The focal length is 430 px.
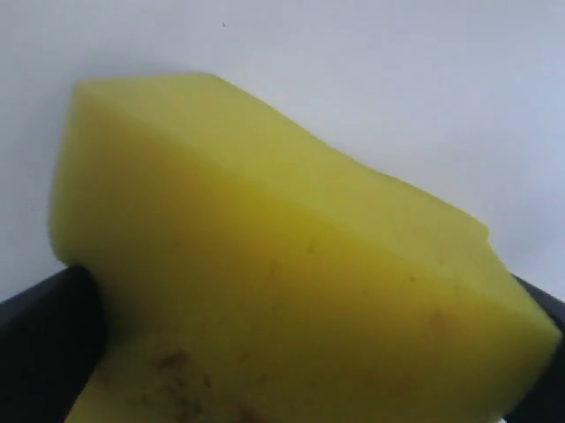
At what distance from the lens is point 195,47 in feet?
0.471

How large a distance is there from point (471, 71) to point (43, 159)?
0.154m

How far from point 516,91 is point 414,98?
2.8cm

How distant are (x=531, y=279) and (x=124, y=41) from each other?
0.155 meters

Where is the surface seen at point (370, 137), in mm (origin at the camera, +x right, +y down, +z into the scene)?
(28, -18, 139)

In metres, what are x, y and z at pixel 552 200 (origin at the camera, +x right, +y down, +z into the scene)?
(0.082, 0.002, 0.132)

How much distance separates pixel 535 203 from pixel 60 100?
0.538ft

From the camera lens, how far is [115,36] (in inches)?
5.85

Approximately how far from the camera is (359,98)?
0.448 ft

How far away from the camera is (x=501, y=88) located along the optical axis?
12.7cm

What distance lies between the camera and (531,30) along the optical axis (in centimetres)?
12.2

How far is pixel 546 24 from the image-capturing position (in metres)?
0.121

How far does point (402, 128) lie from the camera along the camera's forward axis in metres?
0.136

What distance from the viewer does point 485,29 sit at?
0.408 ft
